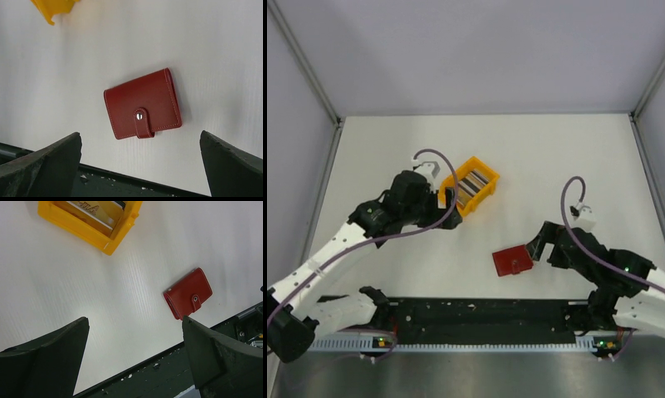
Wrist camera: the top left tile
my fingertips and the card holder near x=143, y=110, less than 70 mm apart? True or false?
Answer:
False.
